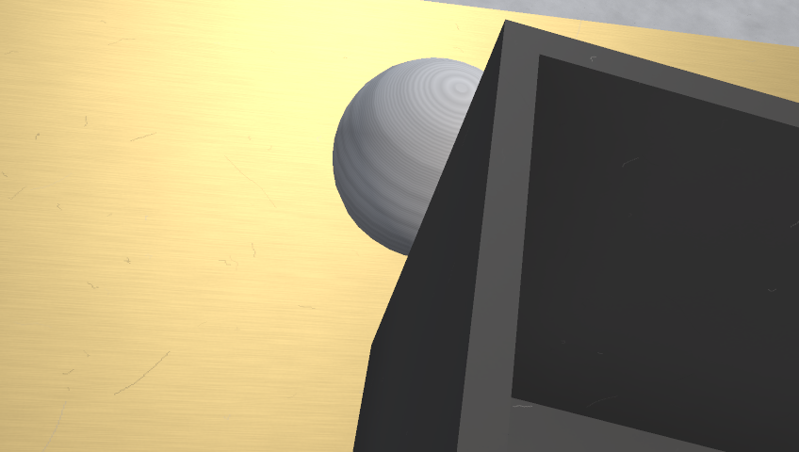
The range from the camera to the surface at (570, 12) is 69.3 inches.
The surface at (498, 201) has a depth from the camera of 9.1 inches.
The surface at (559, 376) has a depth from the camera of 13.4 inches.
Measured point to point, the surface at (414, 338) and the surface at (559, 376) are 3.1 inches apart.
